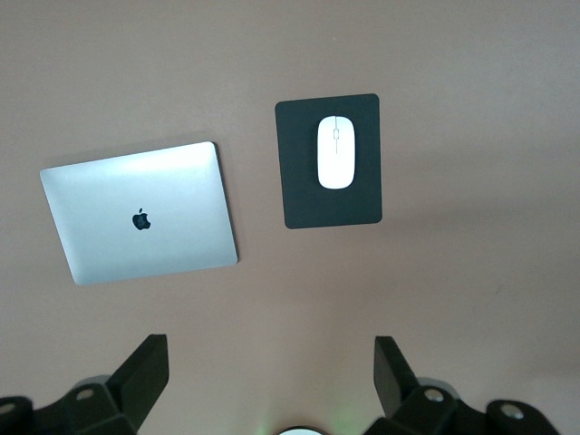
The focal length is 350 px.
| in-plane offset from the tool axis to the mouse | right 3 in / up 7 in |
| fingertips to the mouse along approach axis | 16 in |
